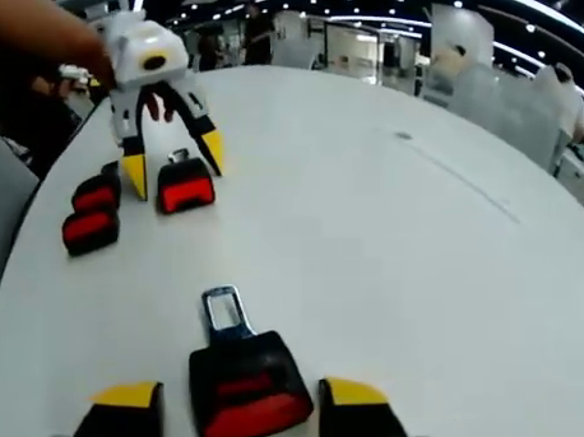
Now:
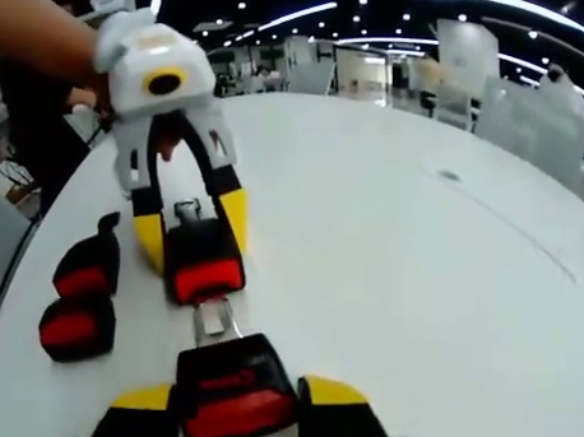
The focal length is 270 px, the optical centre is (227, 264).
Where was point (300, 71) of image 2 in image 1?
[288, 46]
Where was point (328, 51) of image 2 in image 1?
[319, 27]
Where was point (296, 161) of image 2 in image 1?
[267, 121]
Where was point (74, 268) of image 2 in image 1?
[88, 190]
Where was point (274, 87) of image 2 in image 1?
[262, 59]
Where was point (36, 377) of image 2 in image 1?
[54, 271]
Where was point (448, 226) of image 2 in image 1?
[389, 168]
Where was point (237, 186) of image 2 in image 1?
[213, 128]
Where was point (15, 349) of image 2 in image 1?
[34, 259]
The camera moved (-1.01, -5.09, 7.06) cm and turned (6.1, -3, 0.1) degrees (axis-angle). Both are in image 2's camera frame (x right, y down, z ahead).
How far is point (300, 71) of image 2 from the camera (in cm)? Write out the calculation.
In image 1: (288, 46)
Lens distortion: too large to triangulate
Estimated depth ≈ 135.7 cm
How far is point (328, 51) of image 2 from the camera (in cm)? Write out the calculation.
In image 1: (319, 27)
Lens distortion: too large to triangulate
Estimated depth ≈ 403.9 cm
